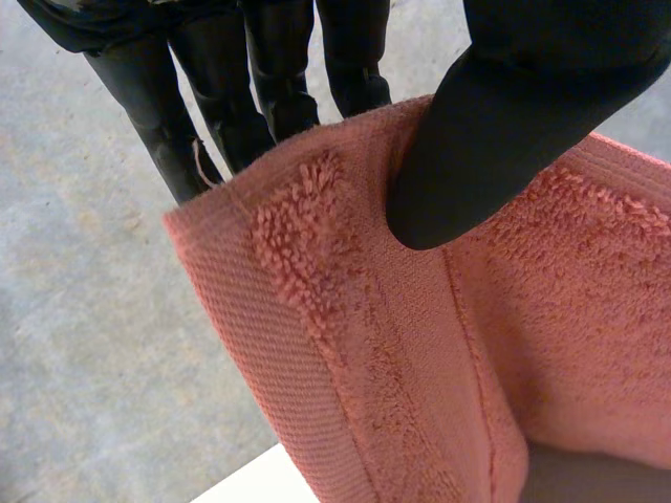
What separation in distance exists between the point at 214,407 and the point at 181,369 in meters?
0.077

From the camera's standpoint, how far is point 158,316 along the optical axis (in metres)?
0.614

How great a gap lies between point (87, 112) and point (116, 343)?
0.340 m

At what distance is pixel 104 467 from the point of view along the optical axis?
587mm

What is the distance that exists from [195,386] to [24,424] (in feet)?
0.743

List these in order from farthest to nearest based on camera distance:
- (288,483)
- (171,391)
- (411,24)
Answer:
1. (411,24)
2. (171,391)
3. (288,483)

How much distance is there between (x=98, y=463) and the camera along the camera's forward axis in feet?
1.919

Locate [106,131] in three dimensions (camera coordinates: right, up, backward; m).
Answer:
(-0.339, 0.182, -0.602)

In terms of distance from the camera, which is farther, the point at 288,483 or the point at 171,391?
the point at 171,391

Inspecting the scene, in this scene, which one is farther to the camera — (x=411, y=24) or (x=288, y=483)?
(x=411, y=24)

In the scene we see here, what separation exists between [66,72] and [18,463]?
0.552m

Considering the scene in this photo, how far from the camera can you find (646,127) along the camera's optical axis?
897 mm

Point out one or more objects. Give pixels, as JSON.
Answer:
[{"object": "towel", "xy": [419, 347]}]

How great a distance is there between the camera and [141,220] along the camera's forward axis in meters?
0.611

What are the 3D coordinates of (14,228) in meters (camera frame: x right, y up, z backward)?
(-0.448, 0.036, -0.567)

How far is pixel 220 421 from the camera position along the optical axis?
63.3cm

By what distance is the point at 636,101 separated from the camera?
888mm

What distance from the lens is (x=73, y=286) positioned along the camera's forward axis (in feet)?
1.919
